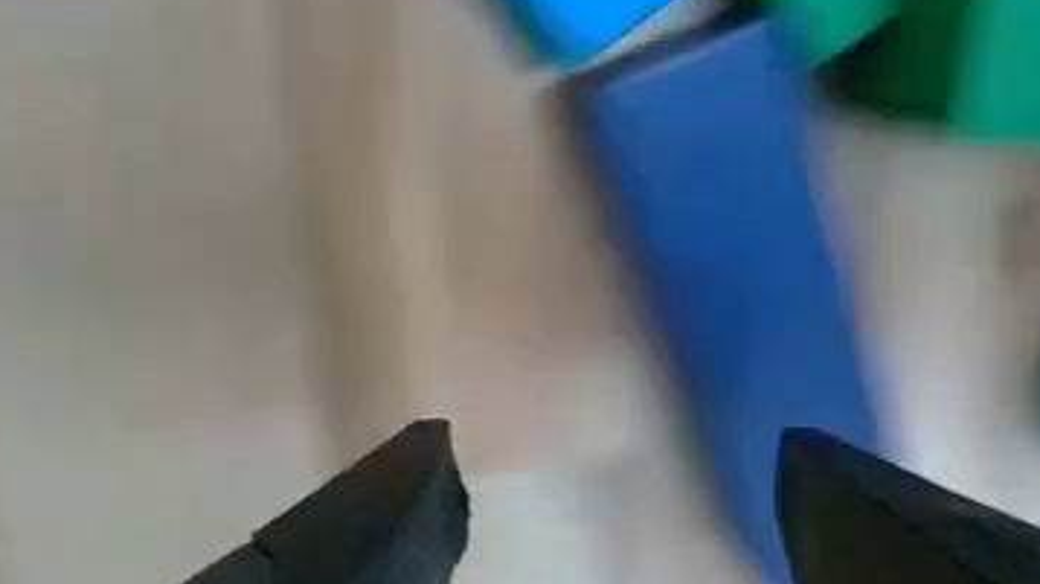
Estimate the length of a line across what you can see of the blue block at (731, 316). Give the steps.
Actual size ≈ 2.5 cm
Edges: (664, 340), (847, 276)
Apparent size = sqrt((847 - 664)^2 + (340 - 276)^2) = 194 px
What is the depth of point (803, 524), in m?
0.10
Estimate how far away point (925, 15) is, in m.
0.10
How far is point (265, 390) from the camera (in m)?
0.12
